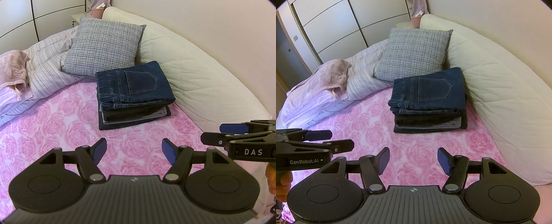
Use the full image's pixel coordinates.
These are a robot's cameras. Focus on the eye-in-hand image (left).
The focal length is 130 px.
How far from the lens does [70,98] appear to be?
2.070 ft

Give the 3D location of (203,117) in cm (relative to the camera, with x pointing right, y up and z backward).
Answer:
(32.5, -3.4, -55.8)

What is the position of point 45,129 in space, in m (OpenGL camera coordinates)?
(-0.423, -0.088, -0.514)

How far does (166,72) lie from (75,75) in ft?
1.60

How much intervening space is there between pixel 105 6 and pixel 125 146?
1.40 meters

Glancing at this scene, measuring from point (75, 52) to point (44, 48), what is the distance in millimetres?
457

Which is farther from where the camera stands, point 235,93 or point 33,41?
point 33,41

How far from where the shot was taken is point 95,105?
0.62 m

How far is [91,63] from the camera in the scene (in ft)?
1.99

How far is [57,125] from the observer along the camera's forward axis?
536 millimetres

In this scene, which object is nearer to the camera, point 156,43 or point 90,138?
point 90,138

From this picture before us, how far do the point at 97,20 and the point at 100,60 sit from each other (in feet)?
0.88

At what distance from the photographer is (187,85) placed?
1.853 feet

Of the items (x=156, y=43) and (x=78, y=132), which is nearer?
(x=78, y=132)

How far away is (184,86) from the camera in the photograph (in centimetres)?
58.1

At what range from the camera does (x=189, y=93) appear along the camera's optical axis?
57.4 cm

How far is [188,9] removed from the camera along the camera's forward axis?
22.11 inches
